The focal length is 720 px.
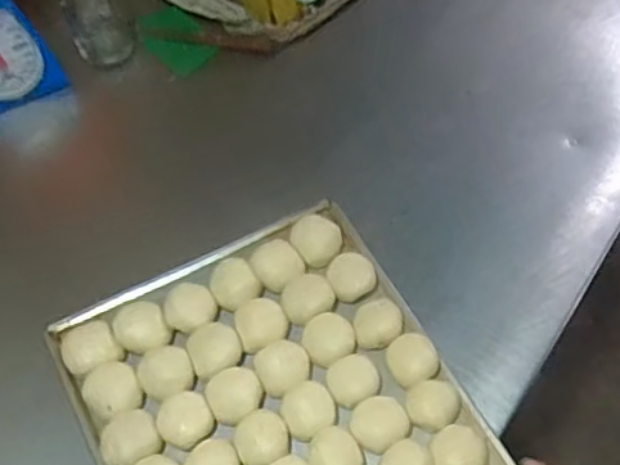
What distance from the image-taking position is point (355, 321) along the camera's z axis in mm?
711

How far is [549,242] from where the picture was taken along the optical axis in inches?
30.96

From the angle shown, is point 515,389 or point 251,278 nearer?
point 515,389

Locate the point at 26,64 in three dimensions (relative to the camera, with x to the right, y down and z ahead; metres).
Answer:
(-0.334, -0.194, 0.946)

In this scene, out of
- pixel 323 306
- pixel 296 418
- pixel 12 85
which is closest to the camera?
pixel 296 418

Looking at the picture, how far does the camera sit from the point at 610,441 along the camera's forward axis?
1.387 metres

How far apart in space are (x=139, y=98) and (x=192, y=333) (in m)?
0.419

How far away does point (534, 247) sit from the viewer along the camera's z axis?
0.785 meters

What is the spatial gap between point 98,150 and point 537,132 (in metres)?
0.586

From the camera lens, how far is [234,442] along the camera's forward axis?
0.652 metres

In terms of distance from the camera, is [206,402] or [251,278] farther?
[251,278]

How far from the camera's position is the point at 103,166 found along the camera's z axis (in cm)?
106.2

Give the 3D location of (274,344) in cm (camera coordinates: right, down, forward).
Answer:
(-3.3, 11.1, 69.7)

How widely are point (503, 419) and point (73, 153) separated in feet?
2.230

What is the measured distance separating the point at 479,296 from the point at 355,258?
0.139 metres

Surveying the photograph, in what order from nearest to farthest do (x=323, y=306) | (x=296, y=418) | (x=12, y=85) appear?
(x=296, y=418), (x=323, y=306), (x=12, y=85)

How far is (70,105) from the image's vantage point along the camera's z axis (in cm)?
99.9

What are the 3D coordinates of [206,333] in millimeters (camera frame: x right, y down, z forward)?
(-99, 101, 711)

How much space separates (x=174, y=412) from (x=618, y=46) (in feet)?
2.434

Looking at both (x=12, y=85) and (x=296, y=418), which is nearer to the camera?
(x=296, y=418)

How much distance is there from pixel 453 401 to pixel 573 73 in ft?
1.682

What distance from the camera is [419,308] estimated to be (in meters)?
0.753

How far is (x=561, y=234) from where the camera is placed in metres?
0.789
